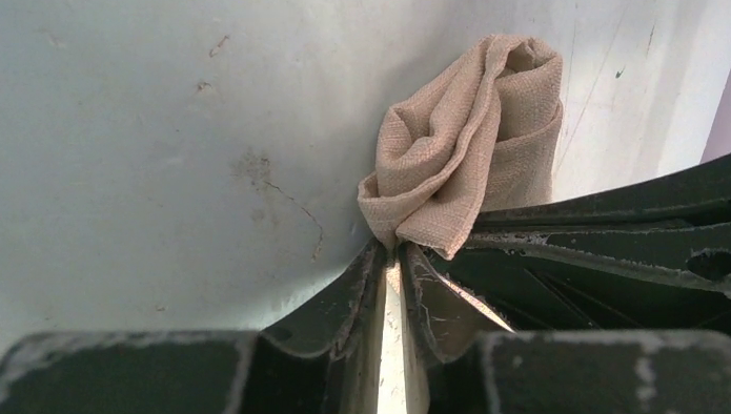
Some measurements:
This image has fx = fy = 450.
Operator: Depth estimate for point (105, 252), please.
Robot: It's 3.7 inches away.
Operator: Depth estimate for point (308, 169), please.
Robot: It's 4.8 inches away.
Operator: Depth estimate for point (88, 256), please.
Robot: It's 3.6 inches away.
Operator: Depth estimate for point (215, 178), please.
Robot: It's 4.1 inches away.
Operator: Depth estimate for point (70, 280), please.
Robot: It's 3.6 inches away.
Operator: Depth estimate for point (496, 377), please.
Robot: It's 1.3 inches away.
